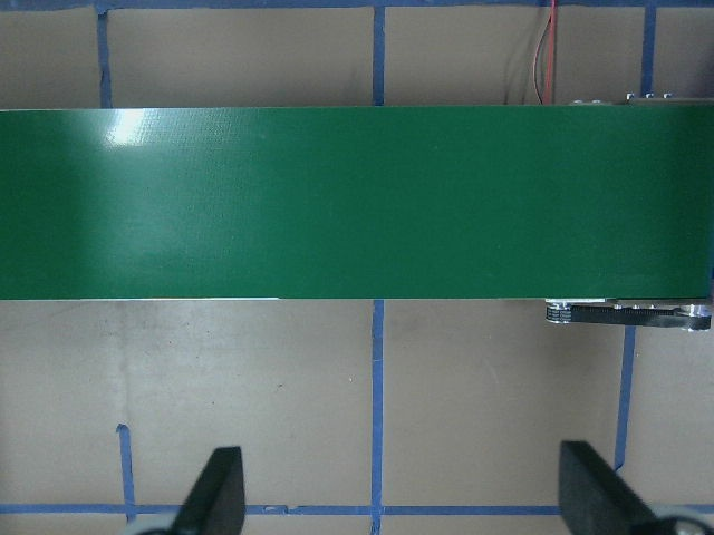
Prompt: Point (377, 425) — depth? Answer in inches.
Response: Roughly 19.7 inches

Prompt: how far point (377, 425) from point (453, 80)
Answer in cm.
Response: Roughly 32.6 centimeters

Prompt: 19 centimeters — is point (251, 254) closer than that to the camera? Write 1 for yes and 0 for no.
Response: 0

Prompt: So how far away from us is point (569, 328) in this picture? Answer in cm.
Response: Roughly 48.7 centimeters

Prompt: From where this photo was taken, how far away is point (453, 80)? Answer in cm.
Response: Roughly 45.3 centimeters

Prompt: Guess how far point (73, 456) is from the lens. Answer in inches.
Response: Roughly 20.0 inches

